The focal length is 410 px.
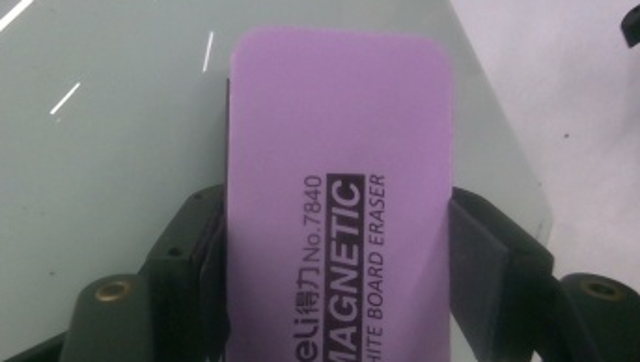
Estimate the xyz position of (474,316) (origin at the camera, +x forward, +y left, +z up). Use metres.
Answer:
(0.077, -0.029, -0.025)

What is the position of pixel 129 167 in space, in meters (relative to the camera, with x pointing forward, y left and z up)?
(0.112, 0.055, 0.004)

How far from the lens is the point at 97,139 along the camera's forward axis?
108 millimetres

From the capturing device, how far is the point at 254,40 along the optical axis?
0.261 ft

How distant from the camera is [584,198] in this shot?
0.270 meters

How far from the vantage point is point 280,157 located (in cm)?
7.8

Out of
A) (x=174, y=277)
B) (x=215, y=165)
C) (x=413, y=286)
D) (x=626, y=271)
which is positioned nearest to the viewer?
(x=174, y=277)

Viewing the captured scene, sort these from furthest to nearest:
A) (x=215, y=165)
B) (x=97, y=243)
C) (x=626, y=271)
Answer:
1. (x=626, y=271)
2. (x=215, y=165)
3. (x=97, y=243)

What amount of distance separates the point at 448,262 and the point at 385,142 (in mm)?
28

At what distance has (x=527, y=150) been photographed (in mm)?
303

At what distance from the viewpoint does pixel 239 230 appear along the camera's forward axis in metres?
0.077

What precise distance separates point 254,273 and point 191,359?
1.9 centimetres

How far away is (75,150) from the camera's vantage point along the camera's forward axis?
105 millimetres

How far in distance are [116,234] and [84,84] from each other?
42mm

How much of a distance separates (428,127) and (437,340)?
1.72 inches

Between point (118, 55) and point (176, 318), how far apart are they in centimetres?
8.3

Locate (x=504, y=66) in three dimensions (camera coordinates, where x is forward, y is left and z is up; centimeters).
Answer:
(36.0, -15.8, 9.8)

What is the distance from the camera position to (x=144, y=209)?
0.114m

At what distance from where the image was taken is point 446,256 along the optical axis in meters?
0.086

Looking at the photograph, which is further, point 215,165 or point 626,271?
point 626,271

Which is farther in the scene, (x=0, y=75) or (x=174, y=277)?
(x=0, y=75)

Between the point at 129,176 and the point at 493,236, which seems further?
the point at 129,176

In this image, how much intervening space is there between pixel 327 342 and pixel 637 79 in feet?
1.140
